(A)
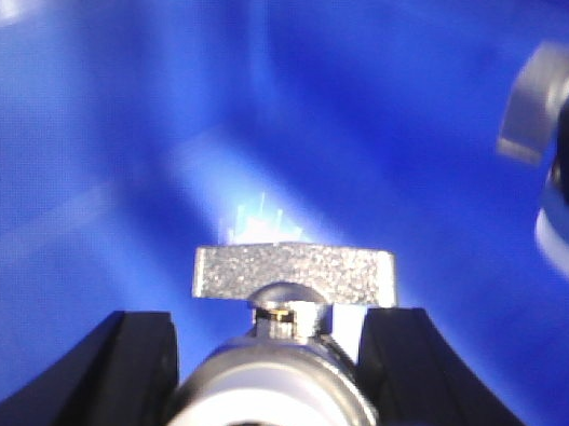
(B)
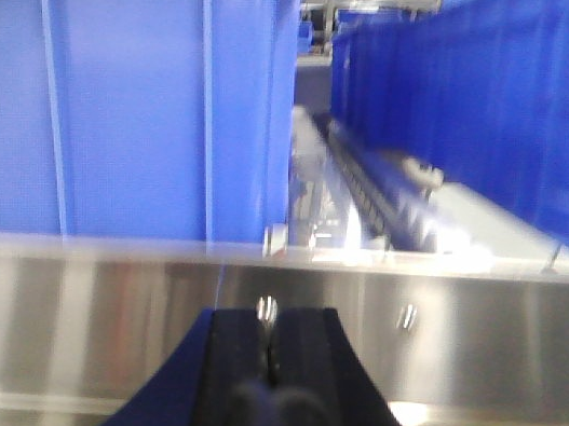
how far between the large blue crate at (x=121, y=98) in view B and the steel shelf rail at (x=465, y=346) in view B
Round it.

approximately 19 cm

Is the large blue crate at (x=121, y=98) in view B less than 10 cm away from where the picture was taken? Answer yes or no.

no

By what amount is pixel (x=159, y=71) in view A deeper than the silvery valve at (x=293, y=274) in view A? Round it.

approximately 25 cm

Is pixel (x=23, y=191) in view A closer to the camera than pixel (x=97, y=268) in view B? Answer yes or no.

no

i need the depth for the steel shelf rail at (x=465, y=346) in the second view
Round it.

approximately 24 cm

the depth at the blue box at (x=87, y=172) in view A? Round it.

approximately 39 cm

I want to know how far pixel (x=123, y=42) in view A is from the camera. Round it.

approximately 34 cm

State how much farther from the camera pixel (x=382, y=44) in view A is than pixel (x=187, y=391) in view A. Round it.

approximately 25 cm

